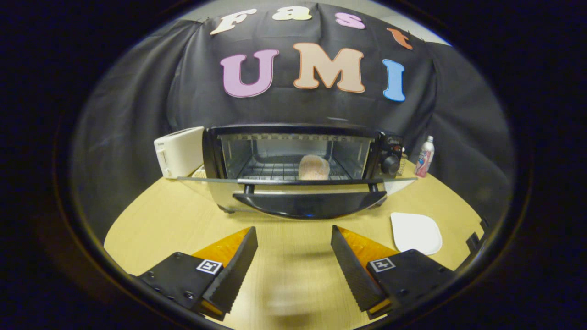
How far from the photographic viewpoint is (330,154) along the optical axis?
0.44 meters

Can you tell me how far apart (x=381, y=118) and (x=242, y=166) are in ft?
2.33

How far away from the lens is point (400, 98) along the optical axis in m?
0.57

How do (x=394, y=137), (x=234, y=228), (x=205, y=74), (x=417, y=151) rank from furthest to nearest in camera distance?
1. (x=417, y=151)
2. (x=205, y=74)
3. (x=234, y=228)
4. (x=394, y=137)

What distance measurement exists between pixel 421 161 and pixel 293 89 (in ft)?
2.12

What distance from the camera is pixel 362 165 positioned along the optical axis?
26.1cm

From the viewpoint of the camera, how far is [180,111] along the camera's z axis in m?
0.56

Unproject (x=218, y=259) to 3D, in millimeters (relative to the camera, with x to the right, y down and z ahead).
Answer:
(-55, 71, 77)

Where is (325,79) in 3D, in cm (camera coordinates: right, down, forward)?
(13.0, -47.3, 54.9)

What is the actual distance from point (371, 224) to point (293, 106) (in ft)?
1.97

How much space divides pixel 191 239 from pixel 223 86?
71.1 centimetres

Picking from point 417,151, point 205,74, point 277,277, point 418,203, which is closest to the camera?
point 277,277

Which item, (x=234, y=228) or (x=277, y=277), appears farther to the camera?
(x=234, y=228)

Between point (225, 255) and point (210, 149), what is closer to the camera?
point (225, 255)

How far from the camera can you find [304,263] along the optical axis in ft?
0.63

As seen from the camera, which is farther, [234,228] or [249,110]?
[249,110]

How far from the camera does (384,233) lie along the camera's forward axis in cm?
24.1

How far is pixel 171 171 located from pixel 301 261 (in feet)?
1.60

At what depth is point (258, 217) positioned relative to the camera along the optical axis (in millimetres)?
291

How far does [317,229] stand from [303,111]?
1.865ft

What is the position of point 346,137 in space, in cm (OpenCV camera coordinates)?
(7.5, -5.8, 21.1)

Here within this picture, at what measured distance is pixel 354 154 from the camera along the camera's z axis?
0.30 meters

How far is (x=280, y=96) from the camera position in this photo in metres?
0.59
